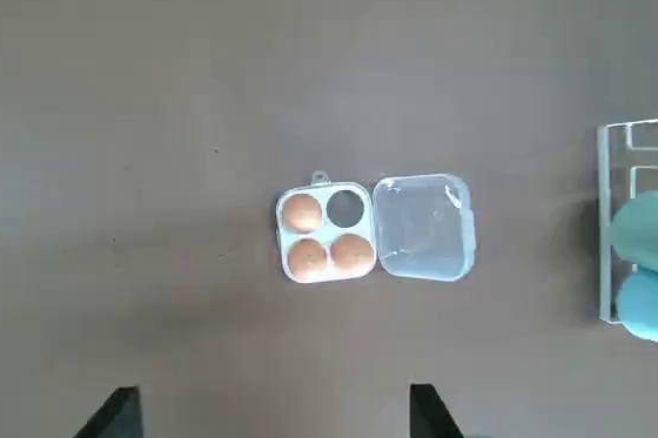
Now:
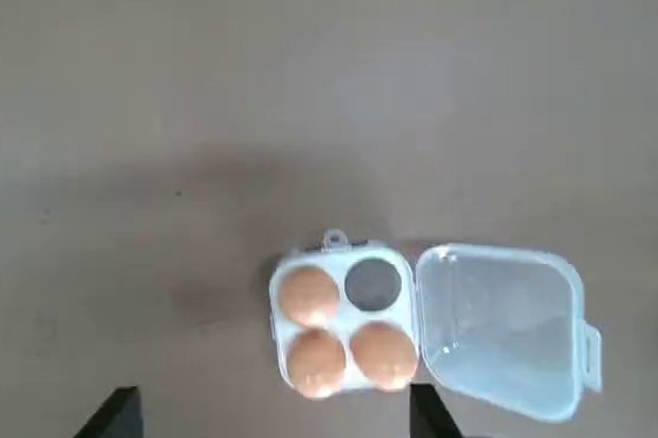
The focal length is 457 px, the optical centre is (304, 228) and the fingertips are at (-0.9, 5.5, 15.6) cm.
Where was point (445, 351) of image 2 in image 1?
[394, 253]
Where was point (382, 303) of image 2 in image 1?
[352, 221]
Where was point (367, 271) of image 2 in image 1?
[341, 199]
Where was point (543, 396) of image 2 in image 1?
[447, 266]
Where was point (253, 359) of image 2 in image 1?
[264, 268]
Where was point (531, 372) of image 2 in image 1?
[441, 254]
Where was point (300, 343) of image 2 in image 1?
[296, 246]
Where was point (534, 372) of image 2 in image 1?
[442, 253]
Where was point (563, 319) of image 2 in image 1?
[458, 214]
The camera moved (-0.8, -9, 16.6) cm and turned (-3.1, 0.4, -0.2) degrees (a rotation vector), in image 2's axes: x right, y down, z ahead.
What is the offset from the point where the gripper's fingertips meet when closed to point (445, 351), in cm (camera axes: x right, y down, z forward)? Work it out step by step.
Match in image 1: (394, 253)
Lens distortion: small
With the camera's turn undone = (394, 253) rotated by (3.1, -0.4, 0.2) degrees = (391, 229)
Shift in y = 229 − 351 = -122 px
Pixels from centre = 229 − 228 = 1 px
Depth = (focal length × move down − pixels from centre × move ahead) / shift = (457 × (-9) − 1 × 16.6) / (-122) = (-4113 − 16.6) / (-122) = -4129.6 / (-122) = 33.8 cm
Right of the camera = (x − centre x) × depth / focal length = (445 − 304) × 33.8 / 457 = 10.4 cm
Down from the camera = (y − centre y) × depth / focal length = (351 − 228) × 33.8 / 457 = 9.1 cm
From the fingertips = (right, down, depth) − fingertips = (10.4, 9.1, 33.8) − (-0.9, 5.5, 15.6) = (11.3, 3.6, 18.2) cm
Would closing now pinch that exact spot? no
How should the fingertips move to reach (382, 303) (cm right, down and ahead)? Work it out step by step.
Match in image 1: (352, 221)
Lens distortion: small
With the camera's turn undone = (352, 221) rotated by (3.1, -0.4, 0.2) degrees = (349, 196)
Shift in y = 196 − 303 = -107 px
Pixels from centre = 196 − 228 = -32 px
Depth = (focal length × move down − pixels from centre × move ahead) / shift = (457 × (-9) − (-32) × 16.6) / (-107) = (-4113 − (-531.2)) / (-107) = -3581.8 / (-107) = 33.5 cm
Right of the camera = (x − centre x) × depth / focal length = (382 − 304) × 33.5 / 457 = 5.7 cm
Down from the camera = (y − centre y) × depth / focal length = (303 − 228) × 33.5 / 457 = 5.5 cm
From the fingertips = (right, down, depth) − fingertips = (5.7, 5.5, 33.5) − (-0.9, 5.5, 15.6) = (6.6, 0.0, 17.9) cm
Would closing now pinch that exact spot? no
